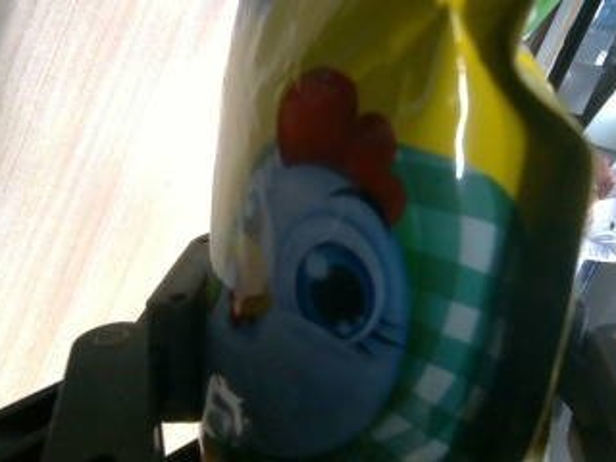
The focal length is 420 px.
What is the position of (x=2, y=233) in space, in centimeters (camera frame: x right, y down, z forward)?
(-12.5, 0.1, 17.0)

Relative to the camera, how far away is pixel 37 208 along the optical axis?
17.8 centimetres

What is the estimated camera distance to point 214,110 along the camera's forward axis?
249 millimetres

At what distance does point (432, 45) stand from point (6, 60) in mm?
156

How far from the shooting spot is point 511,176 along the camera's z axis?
56 mm

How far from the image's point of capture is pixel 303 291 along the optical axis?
0.204 ft

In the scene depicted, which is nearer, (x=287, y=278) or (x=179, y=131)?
(x=287, y=278)

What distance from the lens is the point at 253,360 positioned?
0.07 metres

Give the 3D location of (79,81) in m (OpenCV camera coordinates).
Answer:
(-0.094, -0.061, 0.170)

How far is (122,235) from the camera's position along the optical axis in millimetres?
226

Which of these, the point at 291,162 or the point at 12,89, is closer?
the point at 291,162

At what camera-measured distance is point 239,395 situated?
7.0cm

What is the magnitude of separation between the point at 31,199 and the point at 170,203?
83 mm

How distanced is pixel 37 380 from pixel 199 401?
0.641 feet

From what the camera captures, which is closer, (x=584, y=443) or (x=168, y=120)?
(x=584, y=443)

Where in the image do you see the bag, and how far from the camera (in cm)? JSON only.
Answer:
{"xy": [380, 260], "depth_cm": 5.7}

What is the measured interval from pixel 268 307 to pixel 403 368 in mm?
22

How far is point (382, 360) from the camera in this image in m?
0.06
